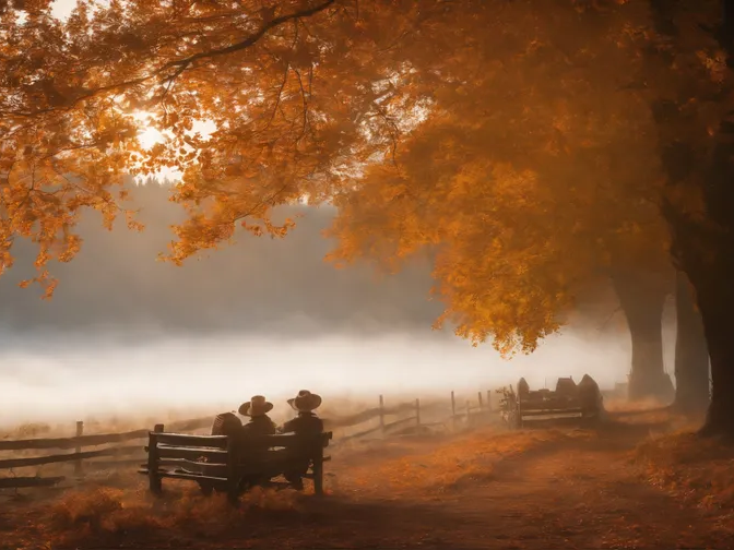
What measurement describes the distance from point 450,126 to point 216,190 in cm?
491

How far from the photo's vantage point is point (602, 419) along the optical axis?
24191mm

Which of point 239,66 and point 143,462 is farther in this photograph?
point 143,462

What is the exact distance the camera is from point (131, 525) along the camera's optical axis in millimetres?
9741

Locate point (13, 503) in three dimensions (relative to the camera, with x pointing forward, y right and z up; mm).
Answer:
(12959, -6247, -4046)

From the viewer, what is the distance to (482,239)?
19642 millimetres

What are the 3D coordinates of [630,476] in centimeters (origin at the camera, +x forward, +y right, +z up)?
(1316, 469, -359)

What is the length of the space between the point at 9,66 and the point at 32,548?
674cm

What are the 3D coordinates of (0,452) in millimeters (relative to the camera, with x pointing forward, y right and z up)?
(21172, -10587, -5128)

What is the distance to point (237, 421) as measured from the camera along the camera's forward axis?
12072 mm

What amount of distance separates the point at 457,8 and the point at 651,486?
8373mm

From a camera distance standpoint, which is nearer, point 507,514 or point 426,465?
point 507,514

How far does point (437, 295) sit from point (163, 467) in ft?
47.4

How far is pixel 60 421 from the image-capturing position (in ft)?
97.6

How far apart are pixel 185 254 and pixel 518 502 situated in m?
7.75

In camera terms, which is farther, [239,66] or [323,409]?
[323,409]

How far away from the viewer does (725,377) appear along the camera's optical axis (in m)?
14.0

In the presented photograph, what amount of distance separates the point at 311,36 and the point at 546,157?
5.79 metres

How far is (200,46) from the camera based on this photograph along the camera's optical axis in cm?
1186

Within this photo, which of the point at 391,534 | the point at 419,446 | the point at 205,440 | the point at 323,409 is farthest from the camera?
the point at 323,409

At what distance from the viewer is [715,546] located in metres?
8.46

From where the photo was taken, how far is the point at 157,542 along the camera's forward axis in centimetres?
923

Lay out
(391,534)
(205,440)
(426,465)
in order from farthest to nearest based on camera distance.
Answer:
1. (426,465)
2. (205,440)
3. (391,534)
